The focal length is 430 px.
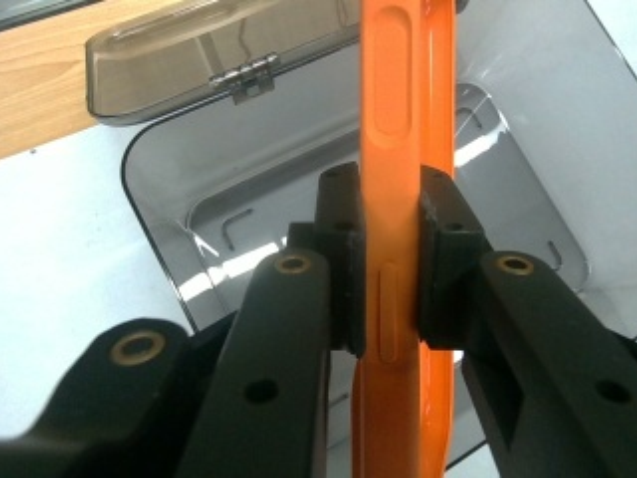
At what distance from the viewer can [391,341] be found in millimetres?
93

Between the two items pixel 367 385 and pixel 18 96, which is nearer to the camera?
pixel 367 385

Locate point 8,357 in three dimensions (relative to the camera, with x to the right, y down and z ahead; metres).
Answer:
(-0.167, 0.064, 0.246)

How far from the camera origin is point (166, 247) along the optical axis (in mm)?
262

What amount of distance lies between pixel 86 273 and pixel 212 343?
214 mm

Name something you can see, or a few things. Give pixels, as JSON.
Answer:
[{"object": "hinged grey transparent lid", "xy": [215, 46]}]

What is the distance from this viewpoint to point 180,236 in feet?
0.865

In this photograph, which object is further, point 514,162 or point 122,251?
point 514,162

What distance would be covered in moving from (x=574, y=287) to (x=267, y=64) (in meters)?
0.235

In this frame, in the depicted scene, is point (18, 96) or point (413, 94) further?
point (18, 96)

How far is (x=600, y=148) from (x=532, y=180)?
0.054m

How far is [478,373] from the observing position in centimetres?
7.8

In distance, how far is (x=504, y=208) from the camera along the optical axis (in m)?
0.281

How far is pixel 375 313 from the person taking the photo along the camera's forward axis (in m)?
0.093

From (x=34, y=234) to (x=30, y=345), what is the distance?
0.063 metres

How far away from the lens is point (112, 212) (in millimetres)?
266

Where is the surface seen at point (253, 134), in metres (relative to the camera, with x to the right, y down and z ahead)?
(-0.041, -0.067, 0.280)

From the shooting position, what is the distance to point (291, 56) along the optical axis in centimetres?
18.6
